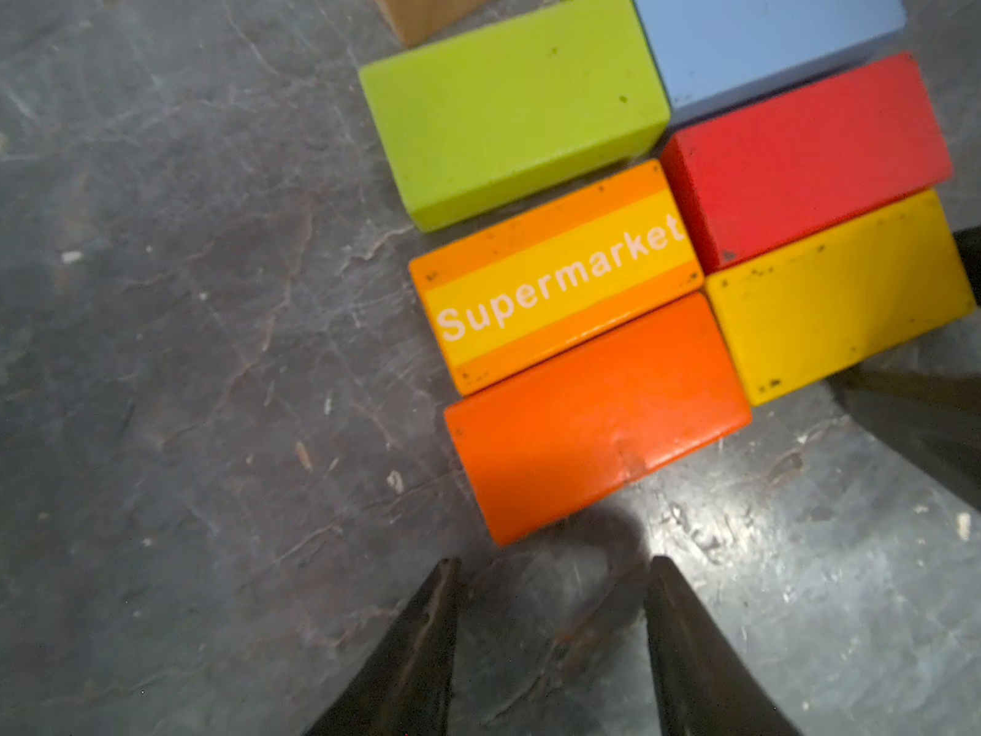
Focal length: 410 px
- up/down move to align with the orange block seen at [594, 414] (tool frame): 39 mm up
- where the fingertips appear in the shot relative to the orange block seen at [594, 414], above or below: below
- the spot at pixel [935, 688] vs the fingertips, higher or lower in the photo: lower
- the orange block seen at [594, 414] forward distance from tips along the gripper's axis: 10 mm
